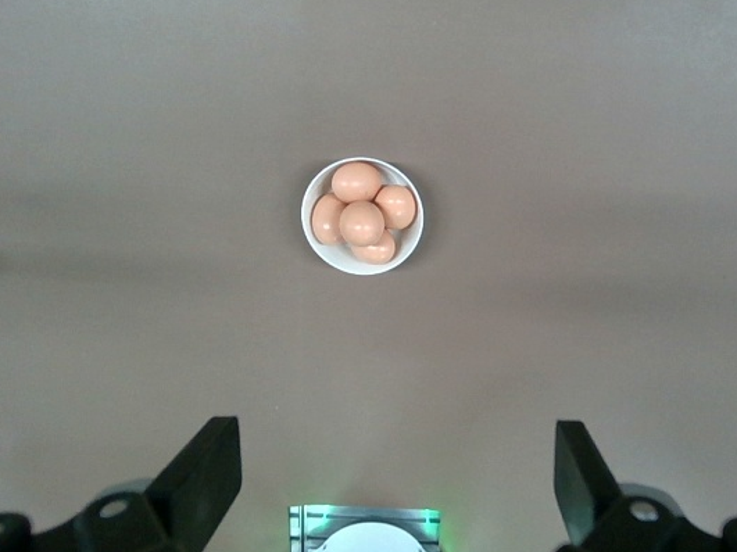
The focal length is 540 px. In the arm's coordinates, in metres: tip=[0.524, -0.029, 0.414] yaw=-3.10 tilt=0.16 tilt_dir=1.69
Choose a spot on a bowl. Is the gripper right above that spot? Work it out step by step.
Bowl: at (337, 255)
Going straight down, the gripper lands at: (417, 182)
Gap right in the image ~ -0.083 m
Gap up in the image ~ -0.067 m
Image right, in the arm's axes = (cos(yaw), sin(yaw)) = (cos(-3.10), sin(-3.10)) = (-0.999, -0.042)
Image up, in the arm's axes = (-sin(yaw), cos(yaw)) = (0.042, -0.999)
Move = gap right * image right + gap up * image up = -0.083 * (-0.999, -0.042) + (-0.067) * (0.042, -0.999) = (0.080, 0.070) m
Goal = tip + move = (0.524, -0.029) + (0.080, 0.070) = (0.604, 0.041) m
Length of the move = sqrt(0.080**2 + 0.070**2) = 0.106 m
Lined up (within 0.02 m)? 0.106 >= 0.02, so no
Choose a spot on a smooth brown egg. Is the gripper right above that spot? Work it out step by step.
Smooth brown egg: at (328, 210)
Going straight down, the gripper lands at: (417, 182)
Gap right in the image ~ -0.089 m
Gap up in the image ~ -0.017 m
Image right, in the arm's axes = (cos(yaw), sin(yaw)) = (cos(-3.10), sin(-3.10)) = (-0.999, -0.042)
Image up, in the arm's axes = (-sin(yaw), cos(yaw)) = (0.042, -0.999)
Move = gap right * image right + gap up * image up = -0.089 * (-0.999, -0.042) + (-0.017) * (0.042, -0.999) = (0.088, 0.021) m
Goal = tip + move = (0.524, -0.029) + (0.088, 0.021) = (0.612, -0.008) m
Length of the move = sqrt(0.088**2 + 0.021**2) = 0.090 m
Lined up (within 0.02 m)? 0.090 >= 0.02, so no
